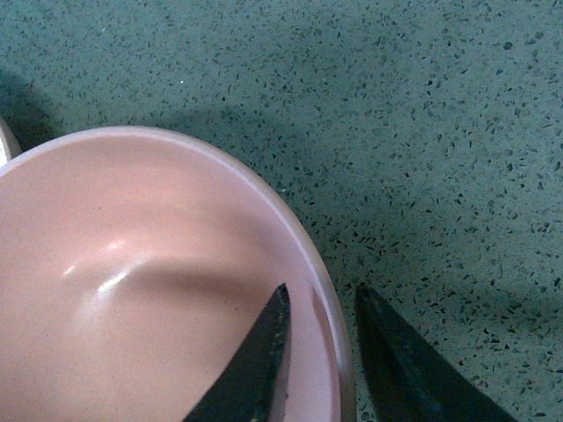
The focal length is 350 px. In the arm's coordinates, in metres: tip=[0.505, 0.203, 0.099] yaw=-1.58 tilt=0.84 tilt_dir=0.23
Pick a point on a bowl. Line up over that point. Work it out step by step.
Bowl: at (147, 248)
Going straight down, the gripper lands at: (309, 293)
Offset right in the picture: about -0.069 m
Offset up in the picture: about 0.019 m
Picture right, in the arm's axes = (cos(yaw), sin(yaw)) = (cos(-1.58), sin(-1.58)) = (-0.009, -1.000)
Picture up, in the arm's axes = (-sin(yaw), cos(yaw)) = (1.000, -0.009)
Move = offset right * picture right + offset up * picture up = -0.069 * (-0.009, -1.000) + 0.019 * (1.000, -0.009) = (0.020, 0.069) m
New position = tip + move = (0.505, 0.203) + (0.020, 0.069) = (0.525, 0.272) m
Distance to move = sqrt(0.020^2 + 0.069^2) = 0.072 m
Lined up before the move (within 0.02 m)? 0.072 >= 0.02, so no
